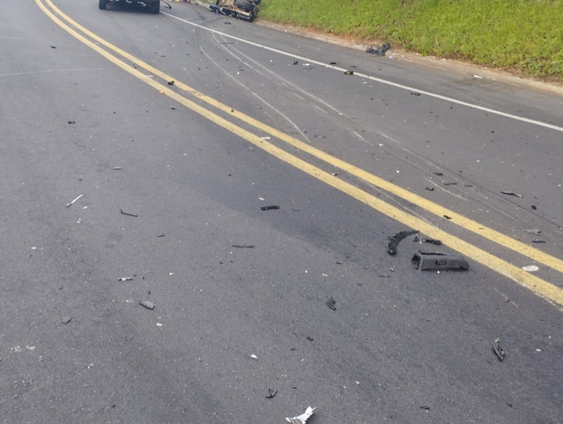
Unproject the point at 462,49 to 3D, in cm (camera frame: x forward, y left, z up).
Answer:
(1577, -392, 352)

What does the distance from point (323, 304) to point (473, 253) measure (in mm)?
1407

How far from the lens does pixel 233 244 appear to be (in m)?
5.27

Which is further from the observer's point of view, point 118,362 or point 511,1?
point 511,1

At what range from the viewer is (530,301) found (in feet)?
15.3

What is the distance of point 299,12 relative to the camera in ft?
74.7

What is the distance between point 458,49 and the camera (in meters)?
15.9

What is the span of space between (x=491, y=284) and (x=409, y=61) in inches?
467

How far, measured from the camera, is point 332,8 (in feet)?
71.1

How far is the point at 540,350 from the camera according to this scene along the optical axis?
4.12 meters

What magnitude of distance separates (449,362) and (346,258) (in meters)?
1.33

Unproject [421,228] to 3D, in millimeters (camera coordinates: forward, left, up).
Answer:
(5718, -1090, -125)

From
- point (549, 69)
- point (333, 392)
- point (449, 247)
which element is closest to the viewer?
point (333, 392)

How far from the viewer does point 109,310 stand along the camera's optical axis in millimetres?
4261

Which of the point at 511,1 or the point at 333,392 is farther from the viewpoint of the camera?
the point at 511,1

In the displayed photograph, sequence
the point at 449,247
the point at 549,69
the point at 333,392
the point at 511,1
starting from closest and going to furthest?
the point at 333,392
the point at 449,247
the point at 549,69
the point at 511,1

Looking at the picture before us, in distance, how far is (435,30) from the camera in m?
17.1

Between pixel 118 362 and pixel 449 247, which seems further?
pixel 449 247

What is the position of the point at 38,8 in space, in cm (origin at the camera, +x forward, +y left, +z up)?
(2097, 725, 607)

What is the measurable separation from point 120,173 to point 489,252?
333 cm

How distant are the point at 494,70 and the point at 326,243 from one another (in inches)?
406

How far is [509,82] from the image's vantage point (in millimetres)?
13618

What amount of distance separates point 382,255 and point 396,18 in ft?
48.7
